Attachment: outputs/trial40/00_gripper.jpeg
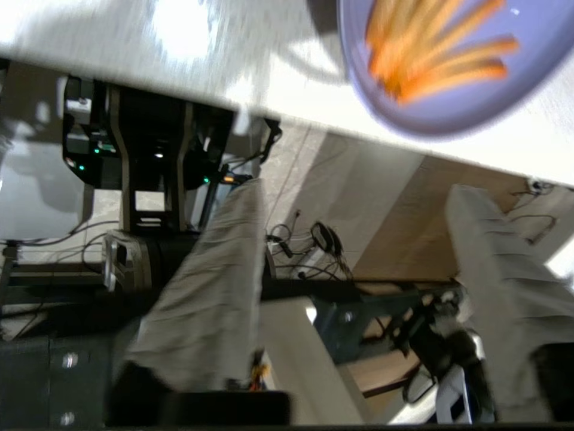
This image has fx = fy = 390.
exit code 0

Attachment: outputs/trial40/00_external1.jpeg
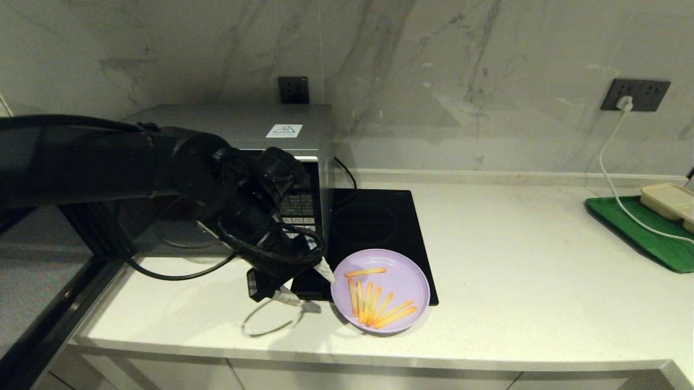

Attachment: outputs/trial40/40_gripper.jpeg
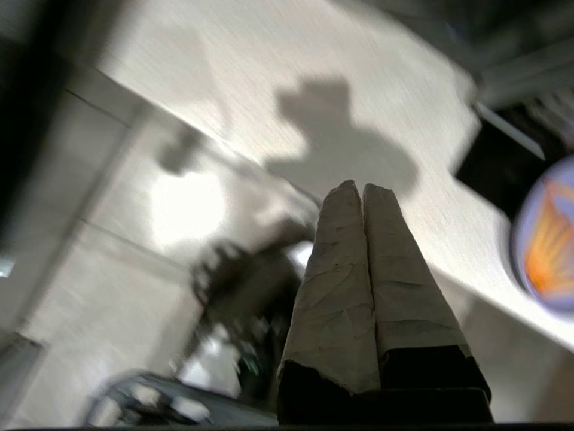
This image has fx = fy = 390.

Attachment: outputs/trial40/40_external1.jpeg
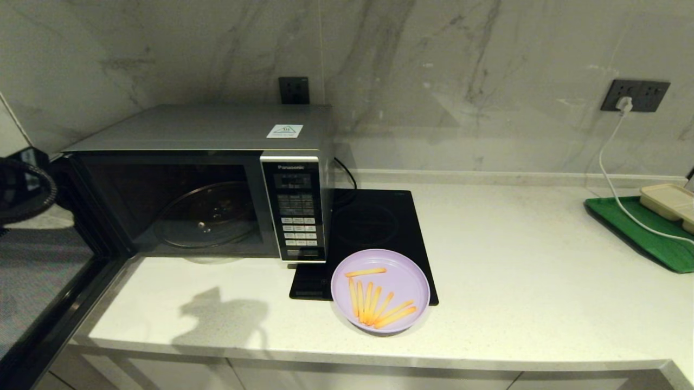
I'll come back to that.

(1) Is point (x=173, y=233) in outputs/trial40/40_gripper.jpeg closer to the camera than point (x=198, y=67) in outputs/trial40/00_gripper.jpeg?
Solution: no
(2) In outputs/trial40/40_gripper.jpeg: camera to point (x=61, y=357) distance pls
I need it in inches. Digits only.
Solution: 45.3
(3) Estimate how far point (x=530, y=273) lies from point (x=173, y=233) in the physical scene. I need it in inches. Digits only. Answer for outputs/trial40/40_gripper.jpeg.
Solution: 36.2
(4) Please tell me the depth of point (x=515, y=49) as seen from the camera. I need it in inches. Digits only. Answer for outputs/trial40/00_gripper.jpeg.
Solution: 9.4
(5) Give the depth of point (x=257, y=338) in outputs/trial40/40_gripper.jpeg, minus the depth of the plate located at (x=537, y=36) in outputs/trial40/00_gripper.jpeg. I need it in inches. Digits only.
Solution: 32.1
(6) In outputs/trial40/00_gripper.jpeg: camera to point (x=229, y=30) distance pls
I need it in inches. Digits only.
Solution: 7.7
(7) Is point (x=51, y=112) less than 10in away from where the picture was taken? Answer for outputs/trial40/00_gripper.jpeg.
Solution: no
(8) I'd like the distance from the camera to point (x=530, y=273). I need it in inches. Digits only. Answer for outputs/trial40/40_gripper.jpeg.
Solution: 17.6
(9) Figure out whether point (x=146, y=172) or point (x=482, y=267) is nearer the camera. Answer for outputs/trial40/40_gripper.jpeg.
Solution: point (x=482, y=267)
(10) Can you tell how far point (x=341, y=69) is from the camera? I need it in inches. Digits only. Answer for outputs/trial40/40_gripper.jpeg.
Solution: 15.8
